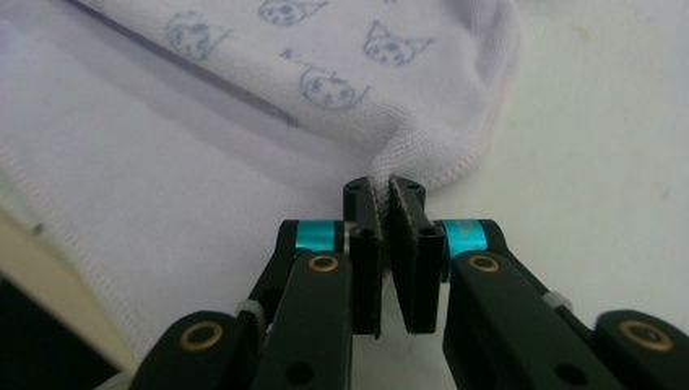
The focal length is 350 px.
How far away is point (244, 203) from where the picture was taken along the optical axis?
0.104 meters

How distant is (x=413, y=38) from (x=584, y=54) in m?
0.076

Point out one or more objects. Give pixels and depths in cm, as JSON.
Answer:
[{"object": "cloth", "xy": [246, 98], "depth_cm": 13.3}]

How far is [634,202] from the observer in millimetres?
121

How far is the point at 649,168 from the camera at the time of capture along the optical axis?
12.8 cm

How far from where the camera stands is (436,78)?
14.5 centimetres

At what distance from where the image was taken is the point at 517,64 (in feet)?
0.496

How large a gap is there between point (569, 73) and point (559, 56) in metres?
0.011

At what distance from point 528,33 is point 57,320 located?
0.212 m

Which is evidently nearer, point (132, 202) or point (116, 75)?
point (132, 202)

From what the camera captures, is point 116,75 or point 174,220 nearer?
point 174,220

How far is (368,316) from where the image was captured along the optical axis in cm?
7.9

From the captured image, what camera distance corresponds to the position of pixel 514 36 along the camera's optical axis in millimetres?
154

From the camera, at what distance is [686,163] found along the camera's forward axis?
0.423ft

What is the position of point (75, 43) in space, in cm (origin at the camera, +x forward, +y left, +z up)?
(15.4, 11.8, 6.7)

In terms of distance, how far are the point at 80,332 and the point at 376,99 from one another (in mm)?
117

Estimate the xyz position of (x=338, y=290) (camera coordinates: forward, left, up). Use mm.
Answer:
(62, 1, -17)
